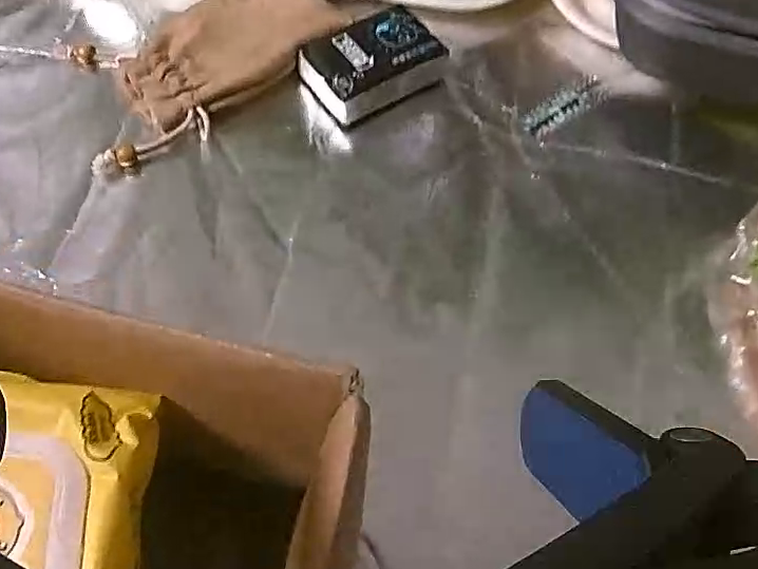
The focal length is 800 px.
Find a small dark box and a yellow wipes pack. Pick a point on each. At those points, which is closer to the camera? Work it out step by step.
Small dark box: at (374, 64), depth ≈ 42.9 cm
Yellow wipes pack: at (57, 466), depth ≈ 18.7 cm
Comparison: 18.7 < 42.9
Answer: yellow wipes pack
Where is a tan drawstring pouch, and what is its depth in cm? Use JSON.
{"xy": [226, 59], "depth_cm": 45.9}
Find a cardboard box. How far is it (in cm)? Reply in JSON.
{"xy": [25, 297], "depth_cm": 20.2}
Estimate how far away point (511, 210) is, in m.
0.40
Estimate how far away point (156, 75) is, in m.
0.46
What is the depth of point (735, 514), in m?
0.07
